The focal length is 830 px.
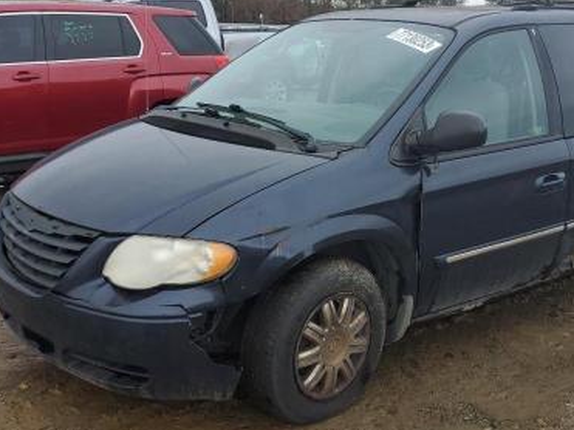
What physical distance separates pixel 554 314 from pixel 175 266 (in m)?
2.83

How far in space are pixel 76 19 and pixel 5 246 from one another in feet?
14.4

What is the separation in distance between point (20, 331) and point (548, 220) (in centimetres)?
270

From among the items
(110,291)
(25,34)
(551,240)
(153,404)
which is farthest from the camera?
(25,34)

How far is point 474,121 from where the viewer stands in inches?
144

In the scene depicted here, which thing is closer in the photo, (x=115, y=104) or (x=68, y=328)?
(x=68, y=328)

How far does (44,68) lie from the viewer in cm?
736

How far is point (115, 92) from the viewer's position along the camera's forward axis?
25.3ft

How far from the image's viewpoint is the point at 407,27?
4312mm

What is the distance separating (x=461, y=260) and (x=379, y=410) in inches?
32.6

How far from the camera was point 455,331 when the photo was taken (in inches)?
186

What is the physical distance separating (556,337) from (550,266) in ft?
1.48

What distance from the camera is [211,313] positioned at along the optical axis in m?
3.21

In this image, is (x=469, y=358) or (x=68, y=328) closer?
(x=68, y=328)

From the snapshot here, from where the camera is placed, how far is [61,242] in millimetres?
3404

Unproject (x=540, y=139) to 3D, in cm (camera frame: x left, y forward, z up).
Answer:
(-135, 433, 40)

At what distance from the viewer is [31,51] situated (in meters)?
7.36

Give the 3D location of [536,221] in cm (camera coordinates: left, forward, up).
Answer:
(-132, 430, -4)

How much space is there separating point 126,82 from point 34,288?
4667 mm

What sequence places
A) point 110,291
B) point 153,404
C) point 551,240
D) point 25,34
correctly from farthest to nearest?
point 25,34 > point 551,240 > point 153,404 > point 110,291

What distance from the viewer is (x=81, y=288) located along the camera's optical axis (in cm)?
324

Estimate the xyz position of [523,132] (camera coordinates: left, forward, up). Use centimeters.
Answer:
(-125, 429, 44)
